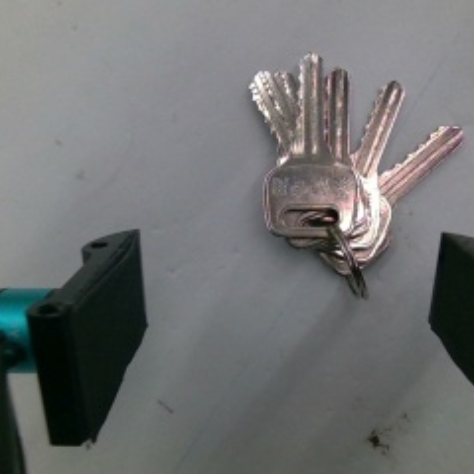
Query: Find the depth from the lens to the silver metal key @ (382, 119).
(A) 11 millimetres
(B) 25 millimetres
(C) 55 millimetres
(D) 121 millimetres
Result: (D)
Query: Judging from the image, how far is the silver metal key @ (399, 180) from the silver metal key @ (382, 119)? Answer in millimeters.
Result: 18 millimetres
